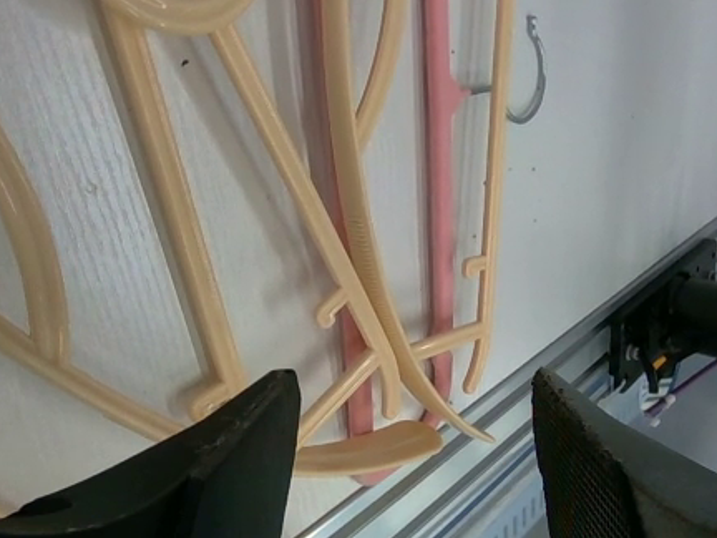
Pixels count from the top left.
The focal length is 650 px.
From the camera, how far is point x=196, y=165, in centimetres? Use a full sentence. The range from the camera to point x=196, y=165 is 21.4 centimetres.
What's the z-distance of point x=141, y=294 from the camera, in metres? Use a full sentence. Along the camera's viewing axis, point x=141, y=294 is 0.209 metres out.
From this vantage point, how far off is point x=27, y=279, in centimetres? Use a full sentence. Point x=27, y=279 sits 16.3 centimetres from the camera.
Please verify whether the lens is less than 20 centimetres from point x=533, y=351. No.
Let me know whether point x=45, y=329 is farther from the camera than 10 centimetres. Yes.
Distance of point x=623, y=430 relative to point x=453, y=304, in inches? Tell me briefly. Straight-line distance, point x=453, y=304 to point x=623, y=430: 8.5 inches.
